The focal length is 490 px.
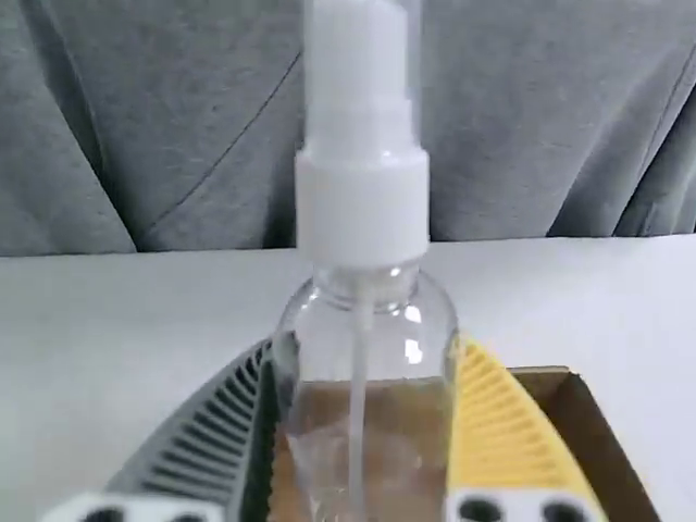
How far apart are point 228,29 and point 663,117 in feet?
1.195

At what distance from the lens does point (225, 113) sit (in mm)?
353

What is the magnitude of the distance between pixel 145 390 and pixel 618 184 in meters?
0.444

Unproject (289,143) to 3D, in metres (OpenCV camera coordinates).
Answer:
(-0.046, -0.092, 0.375)

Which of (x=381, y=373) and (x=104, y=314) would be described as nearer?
(x=381, y=373)

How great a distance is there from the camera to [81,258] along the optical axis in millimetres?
384

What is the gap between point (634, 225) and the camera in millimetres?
508

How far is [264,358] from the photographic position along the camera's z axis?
118 millimetres

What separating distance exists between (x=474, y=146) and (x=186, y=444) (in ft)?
1.237

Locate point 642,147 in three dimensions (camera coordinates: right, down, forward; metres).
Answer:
(0.264, -0.105, 0.444)

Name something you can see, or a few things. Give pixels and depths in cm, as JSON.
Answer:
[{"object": "upright bottle", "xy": [364, 402], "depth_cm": 10.3}]

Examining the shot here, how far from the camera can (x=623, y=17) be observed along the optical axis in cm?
36.5

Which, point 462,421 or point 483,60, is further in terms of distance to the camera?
point 483,60

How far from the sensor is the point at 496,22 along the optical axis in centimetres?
34.8

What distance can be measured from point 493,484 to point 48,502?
24.6cm

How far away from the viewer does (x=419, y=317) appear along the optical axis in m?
0.106

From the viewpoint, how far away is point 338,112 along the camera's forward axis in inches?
3.48

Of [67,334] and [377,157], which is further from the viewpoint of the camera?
[67,334]
